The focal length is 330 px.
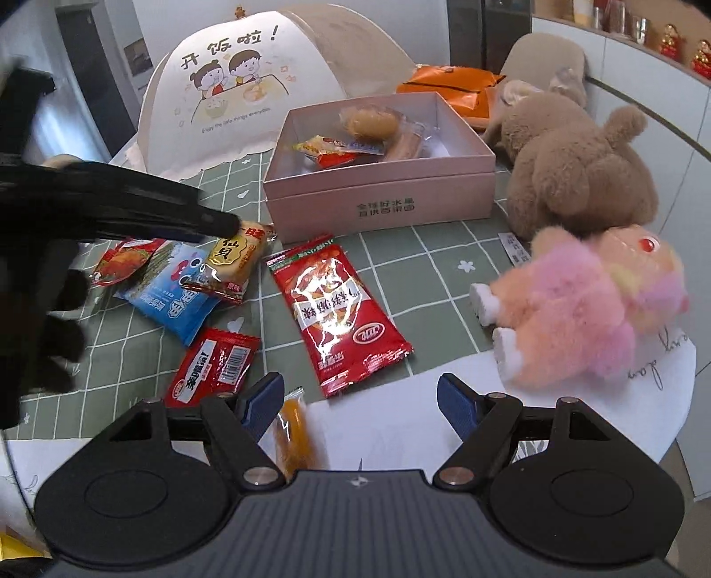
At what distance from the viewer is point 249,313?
0.835ft

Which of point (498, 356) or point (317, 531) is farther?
point (498, 356)

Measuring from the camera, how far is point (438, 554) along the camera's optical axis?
0.038m

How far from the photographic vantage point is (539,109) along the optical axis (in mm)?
258

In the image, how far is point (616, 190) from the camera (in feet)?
0.549

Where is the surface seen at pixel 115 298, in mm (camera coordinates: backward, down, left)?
(-296, -2, 272)

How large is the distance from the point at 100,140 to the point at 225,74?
313.9 cm

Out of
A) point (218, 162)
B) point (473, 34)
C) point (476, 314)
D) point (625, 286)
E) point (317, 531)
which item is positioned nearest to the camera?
point (317, 531)

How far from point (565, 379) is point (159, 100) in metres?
0.657

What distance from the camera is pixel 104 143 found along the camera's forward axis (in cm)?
231.4

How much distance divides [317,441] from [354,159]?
306 millimetres

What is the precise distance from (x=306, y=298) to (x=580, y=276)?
7.49 inches

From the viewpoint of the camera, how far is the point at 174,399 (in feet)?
0.672

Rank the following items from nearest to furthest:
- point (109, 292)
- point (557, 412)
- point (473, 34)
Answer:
point (557, 412) → point (109, 292) → point (473, 34)

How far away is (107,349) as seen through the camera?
0.251 m

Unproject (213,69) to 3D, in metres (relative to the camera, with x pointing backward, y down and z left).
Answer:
(-0.409, -0.380, 0.239)

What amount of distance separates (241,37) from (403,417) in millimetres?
598

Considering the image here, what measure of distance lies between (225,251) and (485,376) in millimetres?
220

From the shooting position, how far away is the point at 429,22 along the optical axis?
148.2cm

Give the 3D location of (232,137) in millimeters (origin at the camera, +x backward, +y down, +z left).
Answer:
(-448, -255, 199)

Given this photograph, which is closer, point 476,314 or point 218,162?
point 476,314

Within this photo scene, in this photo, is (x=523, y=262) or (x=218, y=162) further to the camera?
(x=218, y=162)

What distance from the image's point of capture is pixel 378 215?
0.284 metres
